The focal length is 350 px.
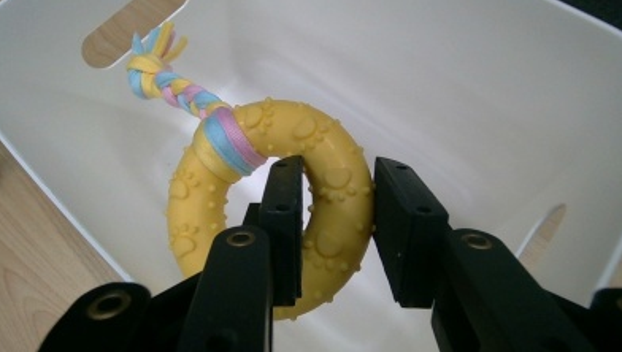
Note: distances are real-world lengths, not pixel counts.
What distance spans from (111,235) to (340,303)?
0.157 m

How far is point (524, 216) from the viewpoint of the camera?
0.193 meters

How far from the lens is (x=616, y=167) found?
130mm

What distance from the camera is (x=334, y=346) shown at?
0.229m

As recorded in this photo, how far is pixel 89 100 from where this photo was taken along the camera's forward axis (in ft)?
0.718

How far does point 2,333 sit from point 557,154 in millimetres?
376

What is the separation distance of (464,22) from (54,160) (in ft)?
0.668

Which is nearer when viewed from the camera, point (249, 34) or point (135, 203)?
point (135, 203)

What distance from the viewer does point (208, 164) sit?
10.5cm

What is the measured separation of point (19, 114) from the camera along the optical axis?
163mm

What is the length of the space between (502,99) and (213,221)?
165 mm

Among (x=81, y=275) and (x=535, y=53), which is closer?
(x=535, y=53)

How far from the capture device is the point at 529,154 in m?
0.191

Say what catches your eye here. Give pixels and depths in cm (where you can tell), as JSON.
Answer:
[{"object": "white bin", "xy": [489, 72], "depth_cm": 18.0}, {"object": "yellow ring toy", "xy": [213, 191]}]

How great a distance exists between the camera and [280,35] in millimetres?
279

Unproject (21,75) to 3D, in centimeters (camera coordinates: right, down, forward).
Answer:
(-14.9, -5.2, 17.6)

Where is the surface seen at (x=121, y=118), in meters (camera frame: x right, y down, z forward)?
(-0.136, -0.042, 0.246)

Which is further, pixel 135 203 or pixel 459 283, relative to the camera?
pixel 135 203
